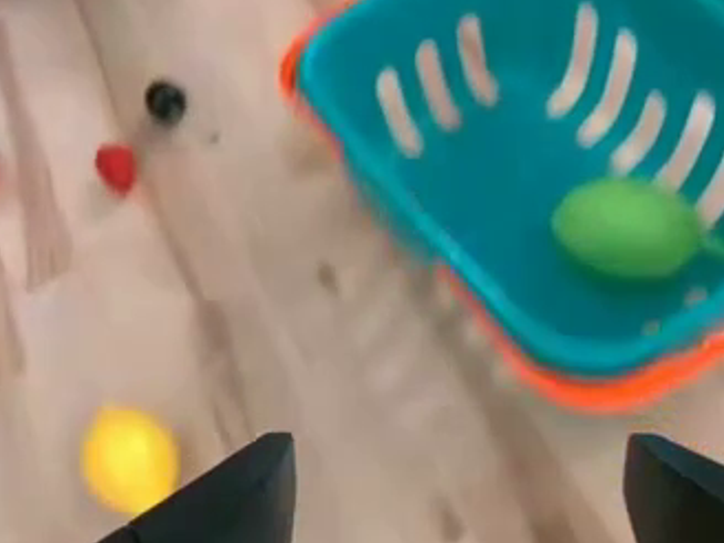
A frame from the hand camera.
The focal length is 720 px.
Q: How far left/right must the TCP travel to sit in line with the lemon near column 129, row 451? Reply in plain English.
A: Around 13.9 centimeters left.
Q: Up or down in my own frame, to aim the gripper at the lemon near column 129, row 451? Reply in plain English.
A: You'd move down.
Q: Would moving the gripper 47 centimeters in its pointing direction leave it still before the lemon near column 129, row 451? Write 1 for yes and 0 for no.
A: 0
